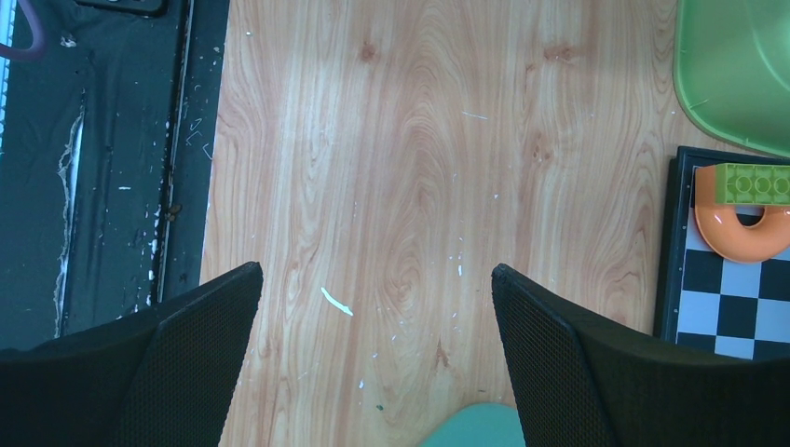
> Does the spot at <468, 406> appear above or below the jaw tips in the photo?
Below
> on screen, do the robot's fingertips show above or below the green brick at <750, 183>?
Below
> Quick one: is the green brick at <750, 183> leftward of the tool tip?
No
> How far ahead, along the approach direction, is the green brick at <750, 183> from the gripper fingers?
Around 14.4 centimeters
